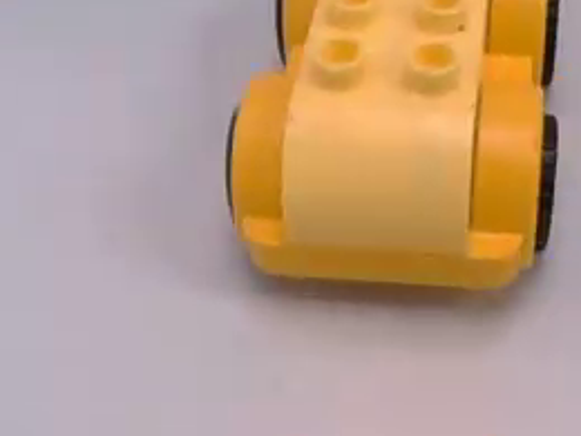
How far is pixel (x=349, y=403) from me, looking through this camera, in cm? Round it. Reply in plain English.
The depth is 16 cm.
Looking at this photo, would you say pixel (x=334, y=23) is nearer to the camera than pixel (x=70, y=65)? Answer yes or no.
Yes
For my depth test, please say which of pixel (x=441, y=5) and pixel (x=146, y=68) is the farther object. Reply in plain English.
That would be pixel (x=146, y=68).
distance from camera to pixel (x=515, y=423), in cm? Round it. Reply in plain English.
Roughly 15 cm.
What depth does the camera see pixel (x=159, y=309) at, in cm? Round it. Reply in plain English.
I'd estimate 18 cm.
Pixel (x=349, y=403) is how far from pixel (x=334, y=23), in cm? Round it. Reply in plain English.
About 7 cm apart.
